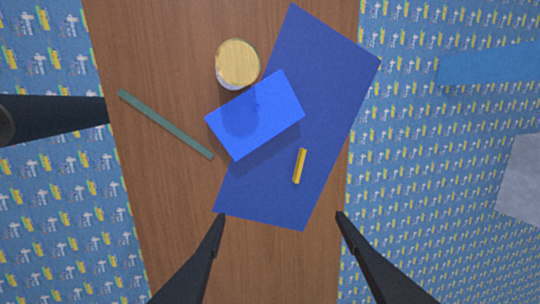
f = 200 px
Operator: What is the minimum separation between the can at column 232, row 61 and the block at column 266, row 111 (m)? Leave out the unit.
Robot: 0.009
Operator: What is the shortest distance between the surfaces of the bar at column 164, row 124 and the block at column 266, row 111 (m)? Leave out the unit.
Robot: 0.031
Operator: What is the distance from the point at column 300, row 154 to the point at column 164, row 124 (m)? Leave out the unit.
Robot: 0.296
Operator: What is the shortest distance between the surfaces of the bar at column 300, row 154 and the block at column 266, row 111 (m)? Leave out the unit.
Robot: 0.073
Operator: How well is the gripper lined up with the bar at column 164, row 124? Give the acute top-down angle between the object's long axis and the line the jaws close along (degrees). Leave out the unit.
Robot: 42
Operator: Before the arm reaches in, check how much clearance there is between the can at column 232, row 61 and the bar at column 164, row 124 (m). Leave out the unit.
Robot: 0.123
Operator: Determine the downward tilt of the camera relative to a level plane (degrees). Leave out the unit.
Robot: 70
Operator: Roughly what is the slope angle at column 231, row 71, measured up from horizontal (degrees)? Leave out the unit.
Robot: 0
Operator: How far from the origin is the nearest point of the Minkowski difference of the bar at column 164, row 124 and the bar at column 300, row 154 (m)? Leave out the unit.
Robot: 0.195
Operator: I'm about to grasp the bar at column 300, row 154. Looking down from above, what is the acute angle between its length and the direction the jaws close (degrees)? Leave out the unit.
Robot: 78
